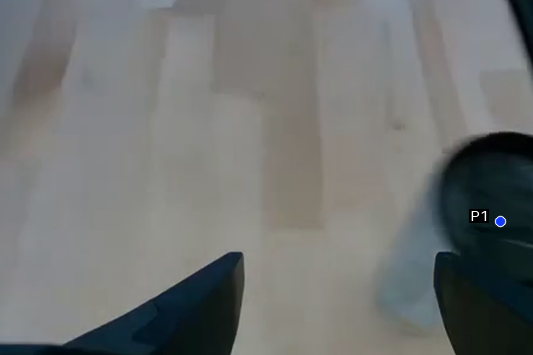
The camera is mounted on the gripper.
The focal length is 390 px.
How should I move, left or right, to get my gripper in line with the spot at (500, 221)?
The spot at (500, 221)? right.

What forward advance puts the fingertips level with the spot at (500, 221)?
Approx. 1.4 cm.

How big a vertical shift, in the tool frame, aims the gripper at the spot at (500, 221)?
The spot at (500, 221) is 0.9 cm up.

